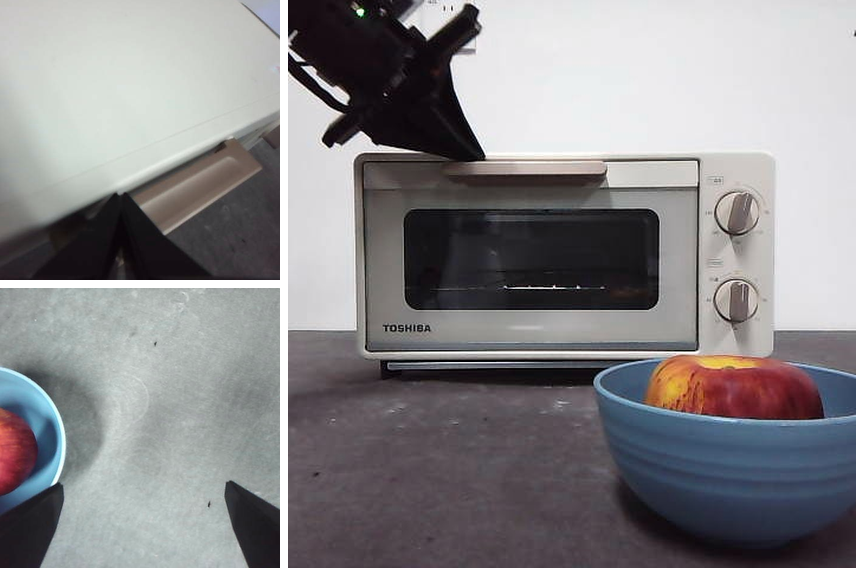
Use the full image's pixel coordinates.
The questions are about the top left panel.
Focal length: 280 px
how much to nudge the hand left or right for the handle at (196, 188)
Right by 0.04 meters
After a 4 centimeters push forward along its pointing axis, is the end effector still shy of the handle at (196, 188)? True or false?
False
